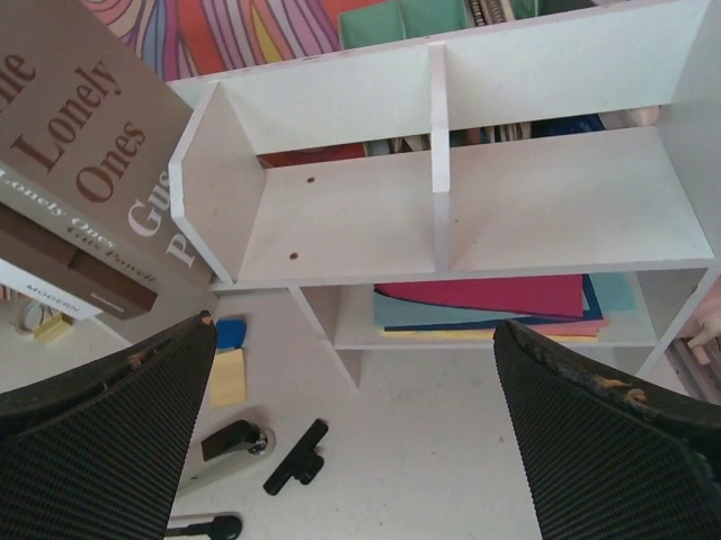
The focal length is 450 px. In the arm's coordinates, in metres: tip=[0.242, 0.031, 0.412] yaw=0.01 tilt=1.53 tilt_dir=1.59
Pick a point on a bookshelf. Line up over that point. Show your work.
Bookshelf: at (620, 199)
Where the gripper would land: (445, 521)
Error right in the image ≈ 0.177 m
Error up in the image ≈ 0.186 m
Image right, in the arm's axes = (cos(yaw), sin(yaw)) = (cos(0.01), sin(0.01)) = (1.000, 0.010)
Image up, in the arm's axes = (-sin(yaw), cos(yaw)) = (-0.010, 1.000)
Move = error right × image right + error up × image up = 0.177 × (1.000, 0.010) + 0.186 × (-0.010, 1.000) = (0.175, 0.188) m
Goal = tip + move = (0.242, 0.031) + (0.175, 0.188) = (0.417, 0.219) m
Length of the move = √(0.175² + 0.188²) = 0.257 m
Lined up before moving (within 0.02 m)? 0.257 ≥ 0.02, so no
